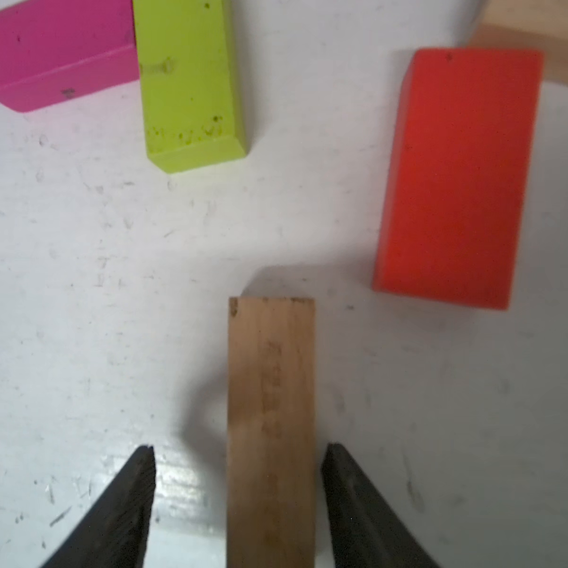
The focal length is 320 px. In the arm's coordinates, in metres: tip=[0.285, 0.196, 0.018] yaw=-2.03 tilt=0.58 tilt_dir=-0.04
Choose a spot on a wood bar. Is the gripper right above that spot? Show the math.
Wood bar: at (271, 393)
Going straight down, the gripper lands at: (241, 462)
Gap right in the image ≈ 0.010 m
Gap up in the image ≈ 0.022 m
Image right, in the arm's axes = (cos(yaw), sin(yaw)) = (cos(-2.03), sin(-2.03)) = (-0.443, -0.896)
Image up, in the arm's axes = (-sin(yaw), cos(yaw)) = (0.896, -0.443)
Move = gap right × image right + gap up × image up = 0.010 × (-0.443, -0.896) + 0.022 × (0.896, -0.443) = (0.015, -0.019) m
New position = tip + move = (0.285, 0.196) + (0.015, -0.019) = (0.300, 0.177) m
Distance to move = √(0.015² + (-0.019)²) = 0.024 m
Lined up (within 0.02 m)? 0.024 ≥ 0.02, so no
